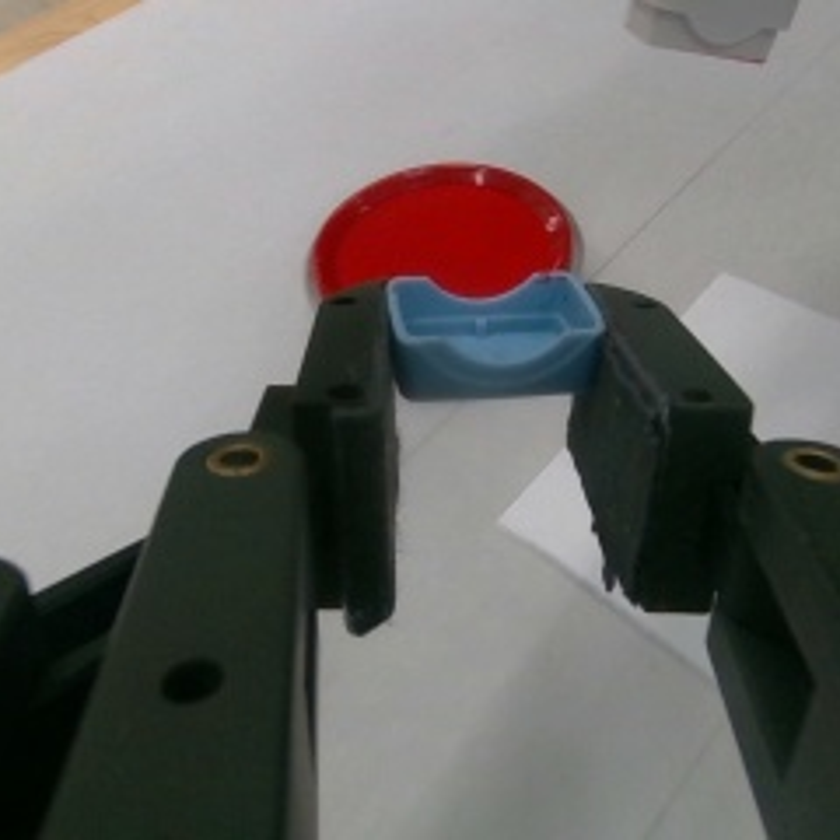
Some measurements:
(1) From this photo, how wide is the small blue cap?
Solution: My estimate is 1.1 centimetres.
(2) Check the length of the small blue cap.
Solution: It's 2.3 centimetres long.
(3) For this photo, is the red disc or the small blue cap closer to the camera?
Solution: The nearer one is the small blue cap.
